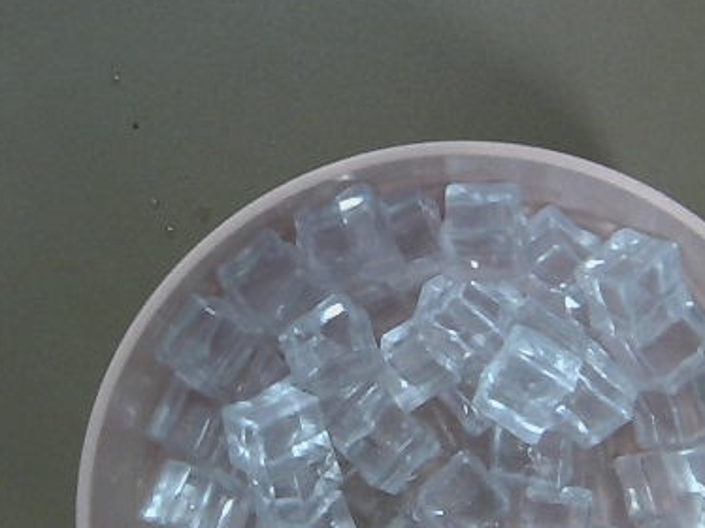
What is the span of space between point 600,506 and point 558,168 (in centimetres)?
12.0

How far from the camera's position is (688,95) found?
31.2cm

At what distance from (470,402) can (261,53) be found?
143mm

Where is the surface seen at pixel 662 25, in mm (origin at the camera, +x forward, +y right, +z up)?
(310, 109, 84)

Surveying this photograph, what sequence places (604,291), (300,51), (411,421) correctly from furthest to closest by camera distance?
(300,51), (411,421), (604,291)

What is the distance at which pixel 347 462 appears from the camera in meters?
0.277

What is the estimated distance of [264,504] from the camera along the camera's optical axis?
26.8 centimetres

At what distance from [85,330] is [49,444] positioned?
0.045m

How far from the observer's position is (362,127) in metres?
0.313

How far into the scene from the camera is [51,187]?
0.316 m

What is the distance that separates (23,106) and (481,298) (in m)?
0.180

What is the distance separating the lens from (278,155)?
1.031 feet

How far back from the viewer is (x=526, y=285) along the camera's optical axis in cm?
25.6

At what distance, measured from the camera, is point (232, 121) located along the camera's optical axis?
12.32 inches

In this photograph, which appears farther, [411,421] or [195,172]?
[195,172]

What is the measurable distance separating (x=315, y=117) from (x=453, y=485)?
135mm

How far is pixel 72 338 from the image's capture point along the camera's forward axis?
321 millimetres

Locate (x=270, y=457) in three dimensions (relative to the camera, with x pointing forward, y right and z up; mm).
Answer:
(264, -25, -58)

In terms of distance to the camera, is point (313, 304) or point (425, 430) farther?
point (425, 430)

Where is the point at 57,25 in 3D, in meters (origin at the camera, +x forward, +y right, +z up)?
(0.310, -0.107, 0.086)

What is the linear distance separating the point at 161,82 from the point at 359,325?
4.69 inches

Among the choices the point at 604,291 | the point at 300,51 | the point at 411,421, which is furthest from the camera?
the point at 300,51

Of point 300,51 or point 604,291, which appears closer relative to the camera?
point 604,291
